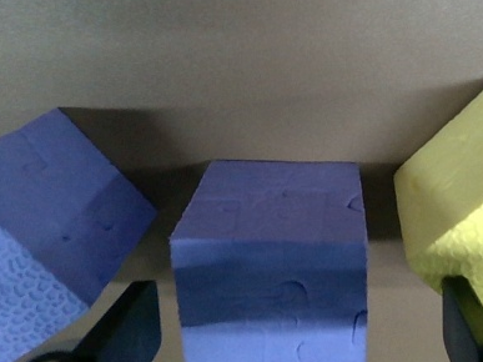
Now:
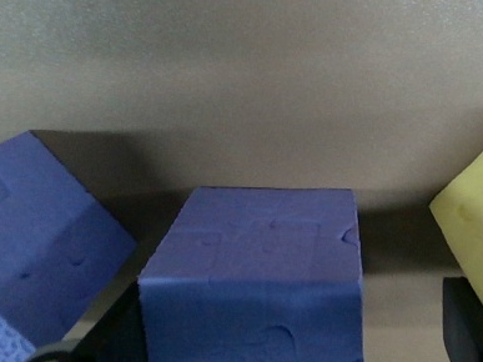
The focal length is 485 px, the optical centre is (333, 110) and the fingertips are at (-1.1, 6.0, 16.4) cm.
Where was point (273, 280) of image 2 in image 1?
[288, 241]
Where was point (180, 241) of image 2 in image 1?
[203, 207]
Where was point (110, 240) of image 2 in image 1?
[135, 208]
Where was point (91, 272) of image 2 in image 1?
[121, 236]
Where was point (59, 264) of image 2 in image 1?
[93, 228]
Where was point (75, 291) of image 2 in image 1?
[108, 252]
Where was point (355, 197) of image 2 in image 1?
[358, 170]
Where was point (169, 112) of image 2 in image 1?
[187, 91]
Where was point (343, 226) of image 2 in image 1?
[349, 195]
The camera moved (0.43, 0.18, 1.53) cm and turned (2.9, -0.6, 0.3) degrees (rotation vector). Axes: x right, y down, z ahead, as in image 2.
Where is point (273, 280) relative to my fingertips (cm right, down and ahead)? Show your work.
Same point in image 1: (288, 241)
Lens distortion: small
Without the rotation = (288, 241) rotated by (-2.9, 0.6, -0.3) degrees = (293, 268)
Disparity in x = 293 − 273 = 20 px
Pixels from centre = 293 − 333 = -40 px
Depth = (focal length × move right − pixels from centre × move ahead) / disparity = (485 × 0.43 − (-40) × 1.53) / 20 = (208.55 − (-61.2)) / 20 = 269.75 / 20 = 13.5 cm
Right of the camera = (x − centre x) × depth / focal length = (273 − 333) × 13.5 / 485 = -1.7 cm
Down from the camera = (y − centre y) × depth / focal length = (280 − 110) × 13.5 / 485 = 4.7 cm
Offset = (right, down, depth) − fingertips = (-1.7, 4.7, 13.5) − (-1.1, 6.0, 16.4) = (-0.6, -1.3, -2.9) cm
Is that point where the fingertips would close? maybe
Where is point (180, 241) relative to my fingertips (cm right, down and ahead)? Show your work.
Same point in image 1: (203, 207)
Lens distortion: small
Without the rotation = (203, 207) rotated by (-2.9, 0.6, -0.3) degrees = (208, 233)
Disparity in x = 208 − 180 = 28 px
Pixels from centre = 208 − 333 = -125 px
Depth = (focal length × move right − pixels from centre × move ahead) / disparity = (485 × 0.43 − (-125) × 1.53) / 28 = (208.55 − (-191.25)) / 28 = 399.8 / 28 = 14.3 cm
Right of the camera = (x − centre x) × depth / focal length = (180 − 333) × 14.3 / 485 = -4.5 cm
Down from the camera = (y − centre y) × depth / focal length = (241 − 110) × 14.3 / 485 = 3.9 cm
Offset = (right, down, depth) − fingertips = (-4.5, 3.9, 14.3) − (-1.1, 6.0, 16.4) = (-3.4, -2.1, -2.1) cm
Is that point where the fingertips would close? no
